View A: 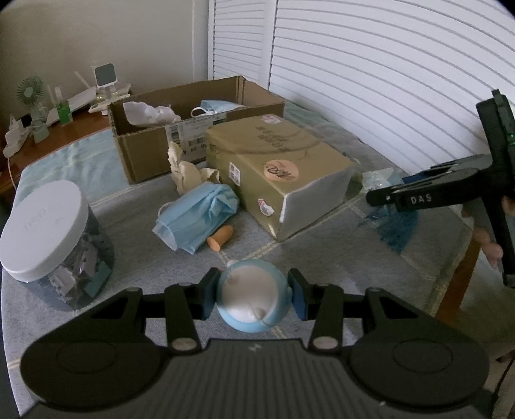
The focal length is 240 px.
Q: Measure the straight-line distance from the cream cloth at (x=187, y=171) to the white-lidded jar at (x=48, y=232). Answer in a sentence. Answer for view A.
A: A string stretched from the cream cloth at (x=187, y=171) to the white-lidded jar at (x=48, y=232) would measure 15.0 cm.
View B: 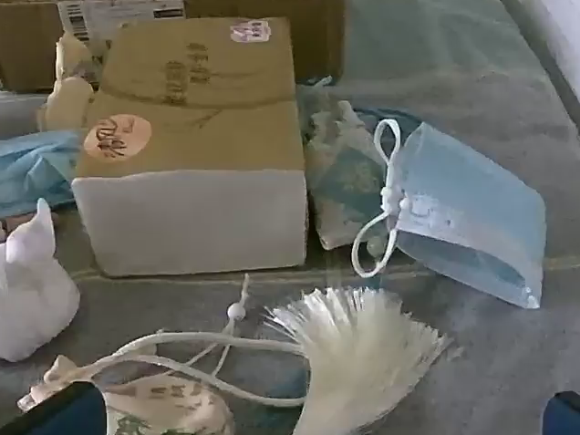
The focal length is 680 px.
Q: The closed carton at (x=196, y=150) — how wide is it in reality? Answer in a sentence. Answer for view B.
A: The real-world width of the closed carton at (x=196, y=150) is close to 9.1 cm.
